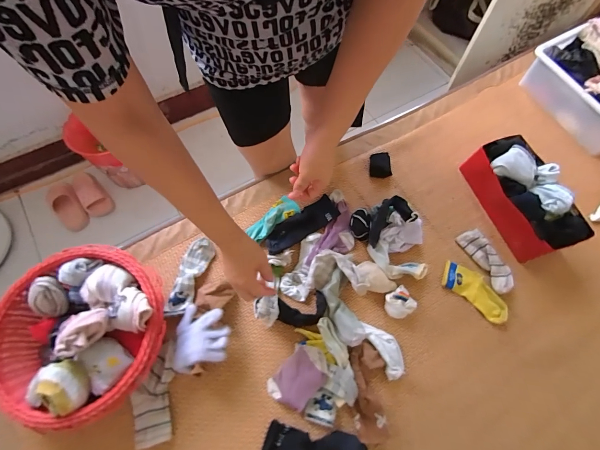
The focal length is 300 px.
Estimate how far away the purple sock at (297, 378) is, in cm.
55.8
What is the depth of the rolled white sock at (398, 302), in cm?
63.5
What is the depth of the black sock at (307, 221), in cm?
68.9
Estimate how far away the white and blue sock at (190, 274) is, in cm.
62.0
